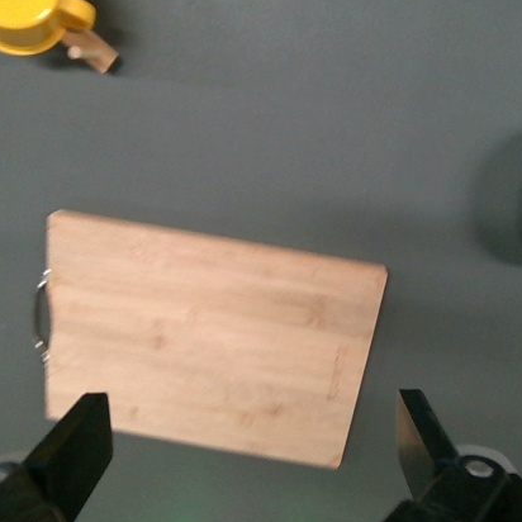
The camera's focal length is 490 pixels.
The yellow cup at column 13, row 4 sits 330 millimeters from the camera.
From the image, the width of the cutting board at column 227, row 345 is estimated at 326 millimeters.
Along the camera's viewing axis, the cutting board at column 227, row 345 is 500 millimeters out.
